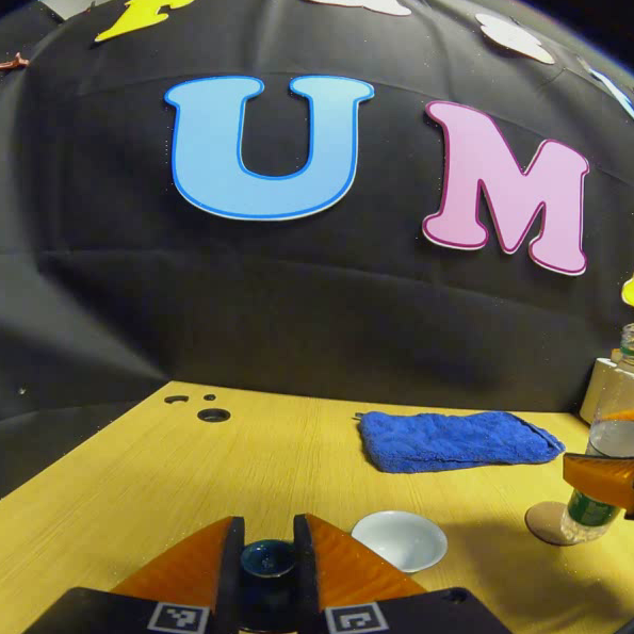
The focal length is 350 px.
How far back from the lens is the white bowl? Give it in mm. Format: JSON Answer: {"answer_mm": 237}
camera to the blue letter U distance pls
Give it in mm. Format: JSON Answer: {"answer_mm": 466}
